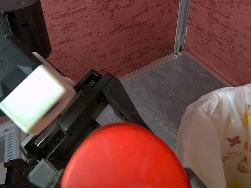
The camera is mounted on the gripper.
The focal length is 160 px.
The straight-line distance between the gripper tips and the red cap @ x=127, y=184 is 0.02 metres.
